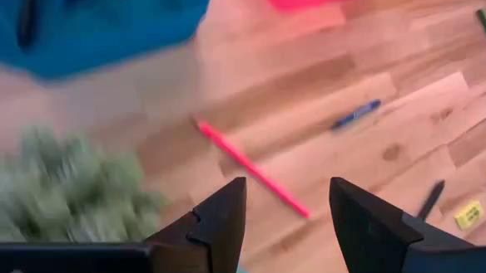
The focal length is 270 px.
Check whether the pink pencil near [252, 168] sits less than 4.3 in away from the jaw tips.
No.

